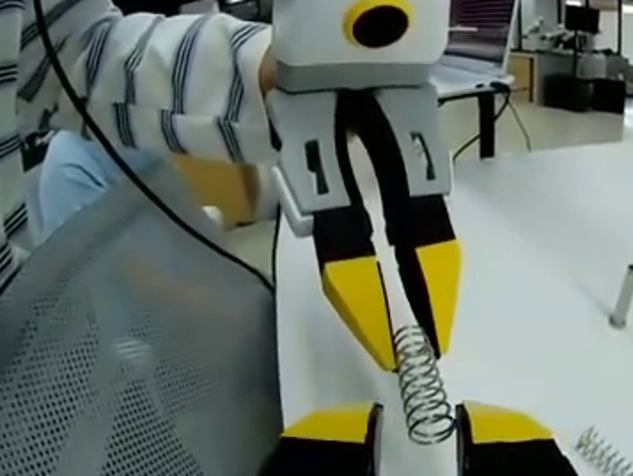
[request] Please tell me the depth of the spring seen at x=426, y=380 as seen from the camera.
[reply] I'd estimate 12.6 cm.
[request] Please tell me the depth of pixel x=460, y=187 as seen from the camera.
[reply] I'd estimate 51.1 cm.
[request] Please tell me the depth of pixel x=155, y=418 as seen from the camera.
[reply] I'd estimate 19.7 cm.
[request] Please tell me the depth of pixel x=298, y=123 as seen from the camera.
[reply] I'd estimate 16.2 cm.
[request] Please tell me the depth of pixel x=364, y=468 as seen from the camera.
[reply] I'd estimate 7.1 cm.
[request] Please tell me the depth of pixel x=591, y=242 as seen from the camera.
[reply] I'd estimate 33.1 cm.
